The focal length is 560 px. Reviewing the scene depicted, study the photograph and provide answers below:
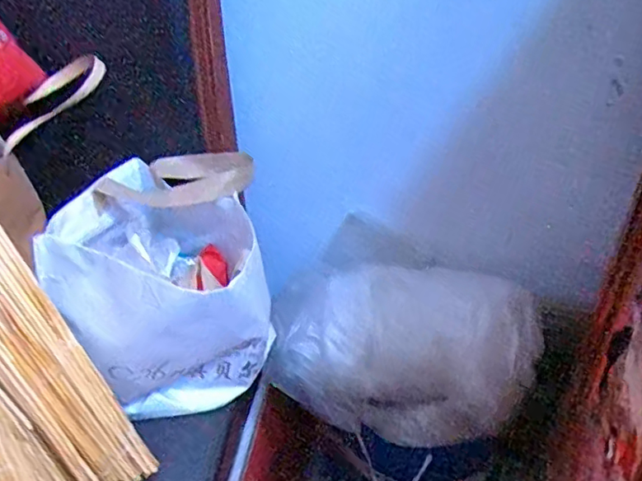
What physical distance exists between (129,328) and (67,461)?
129 mm

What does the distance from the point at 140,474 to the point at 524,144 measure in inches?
24.45

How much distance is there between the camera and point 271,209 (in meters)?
0.753

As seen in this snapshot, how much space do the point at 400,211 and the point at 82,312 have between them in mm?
448

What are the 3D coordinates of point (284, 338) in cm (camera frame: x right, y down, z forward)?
(-4.6, 12.5, 71.1)

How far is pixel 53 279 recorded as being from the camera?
530mm

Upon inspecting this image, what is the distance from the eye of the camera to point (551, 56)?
0.726 m

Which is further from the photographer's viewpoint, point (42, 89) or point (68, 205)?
point (42, 89)

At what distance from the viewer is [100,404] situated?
0.511m

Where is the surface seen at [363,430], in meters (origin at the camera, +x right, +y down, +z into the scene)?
(0.052, 0.236, 0.696)

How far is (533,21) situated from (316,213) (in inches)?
14.80

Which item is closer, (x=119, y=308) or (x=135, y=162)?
(x=119, y=308)

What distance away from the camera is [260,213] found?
0.745 metres

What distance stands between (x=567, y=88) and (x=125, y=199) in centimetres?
57.8

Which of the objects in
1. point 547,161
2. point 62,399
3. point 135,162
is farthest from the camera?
point 547,161

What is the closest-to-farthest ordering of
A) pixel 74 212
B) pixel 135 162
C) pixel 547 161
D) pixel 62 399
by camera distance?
1. pixel 62 399
2. pixel 74 212
3. pixel 135 162
4. pixel 547 161

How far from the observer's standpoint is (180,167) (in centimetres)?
63.0

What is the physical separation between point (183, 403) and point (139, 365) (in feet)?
0.303

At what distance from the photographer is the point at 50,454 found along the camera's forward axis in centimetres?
50.2

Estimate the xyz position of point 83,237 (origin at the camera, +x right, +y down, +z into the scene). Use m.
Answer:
(-0.253, -0.003, 0.596)

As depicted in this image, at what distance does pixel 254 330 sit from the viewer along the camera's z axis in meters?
0.597

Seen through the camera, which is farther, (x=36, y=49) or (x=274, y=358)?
(x=274, y=358)

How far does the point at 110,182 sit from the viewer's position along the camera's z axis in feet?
2.035
